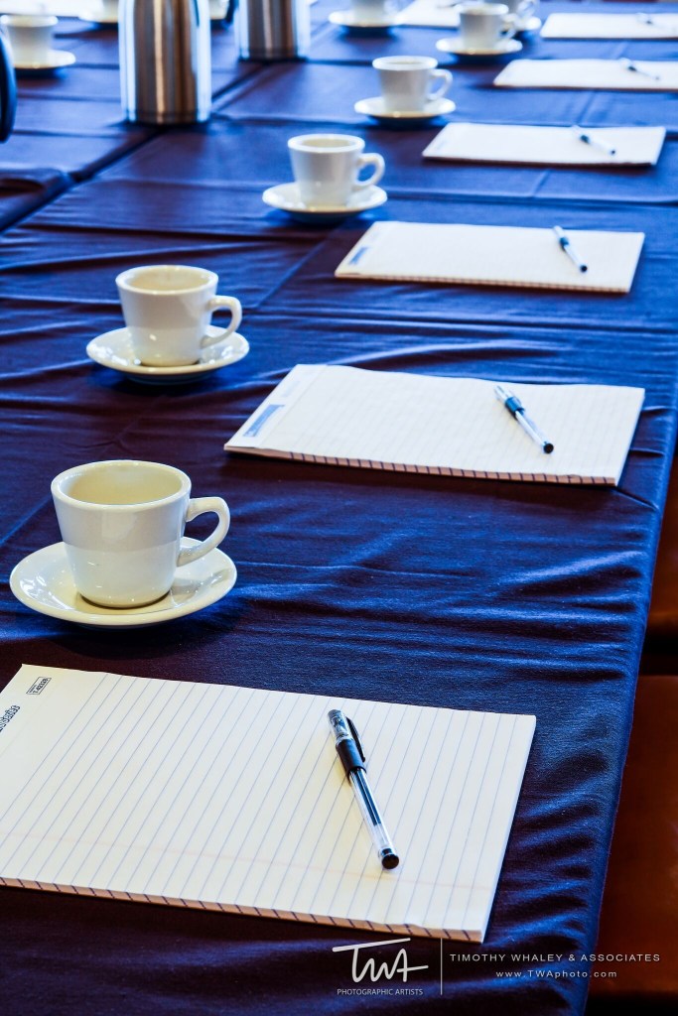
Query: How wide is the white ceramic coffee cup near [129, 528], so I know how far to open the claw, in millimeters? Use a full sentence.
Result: Width-wise, the white ceramic coffee cup near [129, 528] comes in at 92 mm.
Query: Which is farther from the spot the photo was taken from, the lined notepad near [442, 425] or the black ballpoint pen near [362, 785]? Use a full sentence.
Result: Of the pair the lined notepad near [442, 425] and the black ballpoint pen near [362, 785], the one farther out is the lined notepad.
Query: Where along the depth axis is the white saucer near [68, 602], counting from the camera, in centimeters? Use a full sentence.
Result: The z-distance from the camera to the white saucer near [68, 602] is 133.6 cm.
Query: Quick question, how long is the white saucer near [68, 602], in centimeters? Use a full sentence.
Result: The estimated length of the white saucer near [68, 602] is 14.2 cm.
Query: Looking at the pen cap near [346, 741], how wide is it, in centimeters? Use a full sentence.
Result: The width across the pen cap near [346, 741] works out to 1.3 cm.
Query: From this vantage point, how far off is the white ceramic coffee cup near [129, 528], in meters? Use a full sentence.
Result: The white ceramic coffee cup near [129, 528] has a depth from the camera of 1.299 m.
